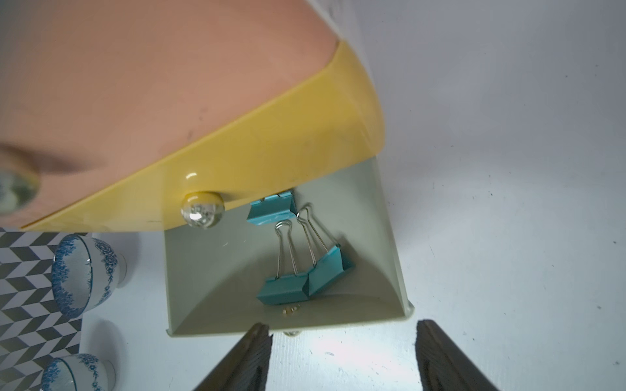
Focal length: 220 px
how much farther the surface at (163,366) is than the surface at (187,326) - 122 mm.
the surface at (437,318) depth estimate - 204 mm.
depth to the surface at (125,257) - 362 mm.
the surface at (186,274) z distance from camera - 214 mm.
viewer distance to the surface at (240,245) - 255 mm.
